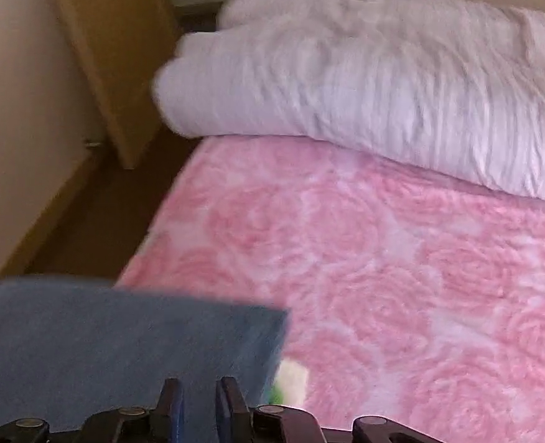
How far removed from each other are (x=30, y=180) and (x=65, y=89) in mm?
370

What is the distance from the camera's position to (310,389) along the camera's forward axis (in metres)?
0.41

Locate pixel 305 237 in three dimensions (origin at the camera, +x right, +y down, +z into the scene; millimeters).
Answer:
(40, 18, 554)

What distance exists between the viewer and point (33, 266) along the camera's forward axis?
53.77 inches

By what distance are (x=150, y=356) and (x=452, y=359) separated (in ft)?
1.11

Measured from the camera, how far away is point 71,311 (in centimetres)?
22.0

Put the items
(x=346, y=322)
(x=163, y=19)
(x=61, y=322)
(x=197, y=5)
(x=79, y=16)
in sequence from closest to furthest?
(x=61, y=322) → (x=346, y=322) → (x=79, y=16) → (x=163, y=19) → (x=197, y=5)

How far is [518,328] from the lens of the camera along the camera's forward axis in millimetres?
445

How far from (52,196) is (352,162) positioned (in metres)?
1.21

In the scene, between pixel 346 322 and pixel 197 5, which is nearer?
pixel 346 322

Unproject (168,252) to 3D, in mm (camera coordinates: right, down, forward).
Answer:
(-124, 37, 549)

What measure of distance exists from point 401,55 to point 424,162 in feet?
0.50

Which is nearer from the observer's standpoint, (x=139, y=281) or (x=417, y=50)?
(x=139, y=281)

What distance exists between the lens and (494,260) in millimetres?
513

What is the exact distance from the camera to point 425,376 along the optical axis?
1.369ft

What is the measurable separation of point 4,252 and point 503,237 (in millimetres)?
1350

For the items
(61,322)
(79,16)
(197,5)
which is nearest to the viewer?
(61,322)

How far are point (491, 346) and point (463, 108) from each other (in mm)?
288

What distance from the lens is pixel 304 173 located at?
63.5 cm

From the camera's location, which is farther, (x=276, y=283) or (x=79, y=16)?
(x=79, y=16)

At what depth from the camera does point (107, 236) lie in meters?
1.42

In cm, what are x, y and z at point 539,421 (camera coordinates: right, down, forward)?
(26.6, 17.7, 36.7)

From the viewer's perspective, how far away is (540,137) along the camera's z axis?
517 mm
